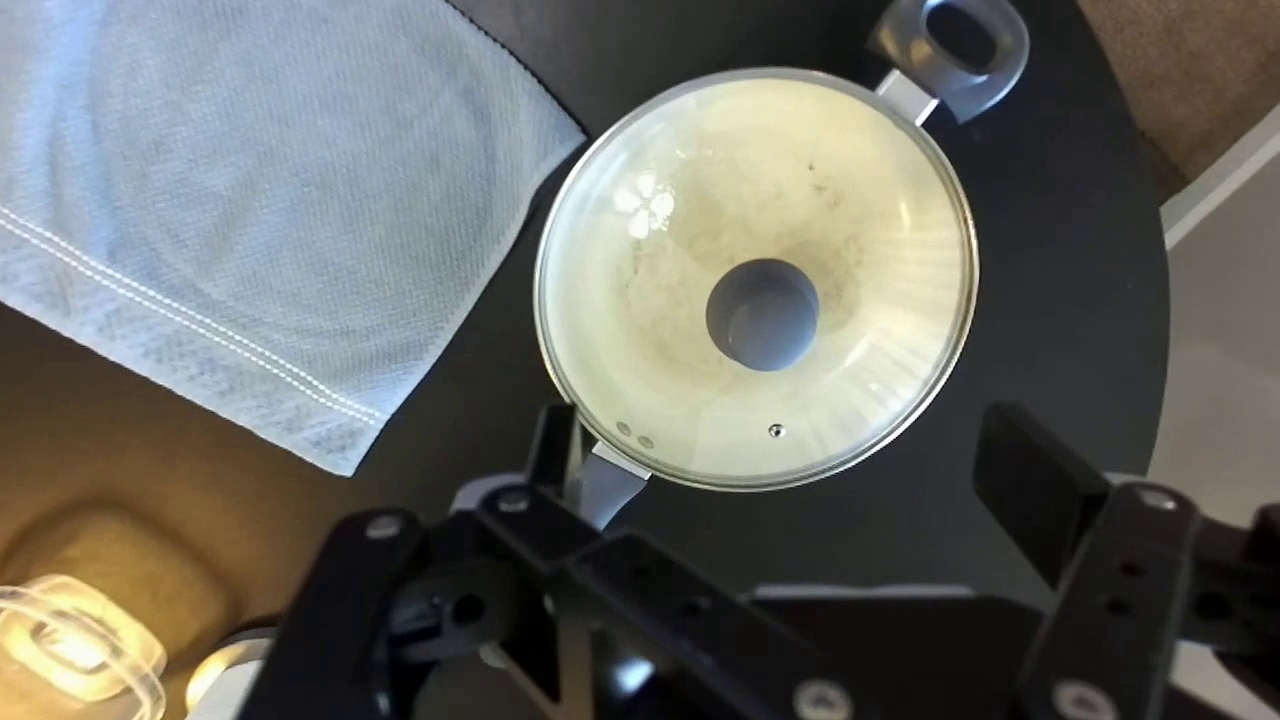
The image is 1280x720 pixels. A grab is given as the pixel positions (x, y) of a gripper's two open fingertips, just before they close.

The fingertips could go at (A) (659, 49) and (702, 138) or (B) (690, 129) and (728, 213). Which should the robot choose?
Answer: A

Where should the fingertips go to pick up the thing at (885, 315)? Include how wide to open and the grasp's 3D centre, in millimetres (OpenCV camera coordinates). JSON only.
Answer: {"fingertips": [[652, 48], [705, 146]], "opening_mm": 62, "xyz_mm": [21, -154, 428]}

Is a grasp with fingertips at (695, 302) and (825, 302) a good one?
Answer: Yes

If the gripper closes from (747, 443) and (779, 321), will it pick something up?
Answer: No

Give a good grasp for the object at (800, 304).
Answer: [[748, 373], [779, 240]]

